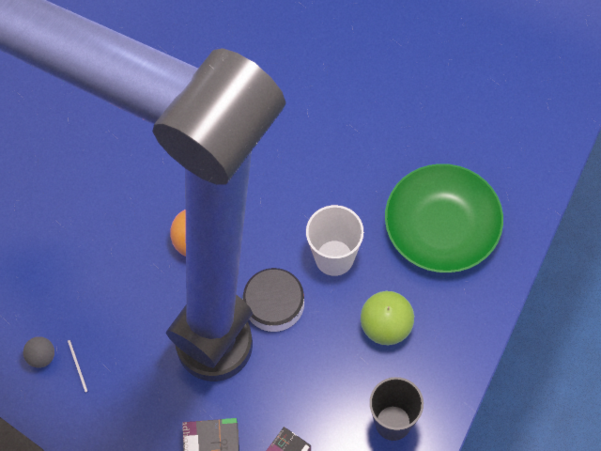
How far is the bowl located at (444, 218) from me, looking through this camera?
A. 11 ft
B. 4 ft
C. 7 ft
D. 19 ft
C.
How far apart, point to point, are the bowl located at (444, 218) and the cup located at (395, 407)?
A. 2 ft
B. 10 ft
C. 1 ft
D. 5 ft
C.
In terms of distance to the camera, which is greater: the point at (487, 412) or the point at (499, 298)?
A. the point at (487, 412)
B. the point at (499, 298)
A.
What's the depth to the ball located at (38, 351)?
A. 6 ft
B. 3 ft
A.
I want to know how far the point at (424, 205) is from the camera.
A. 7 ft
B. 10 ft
A.
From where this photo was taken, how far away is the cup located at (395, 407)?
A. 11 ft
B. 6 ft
B.
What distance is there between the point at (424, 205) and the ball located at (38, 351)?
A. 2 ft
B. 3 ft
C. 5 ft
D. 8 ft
A.
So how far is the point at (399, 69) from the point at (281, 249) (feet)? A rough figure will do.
1 ft
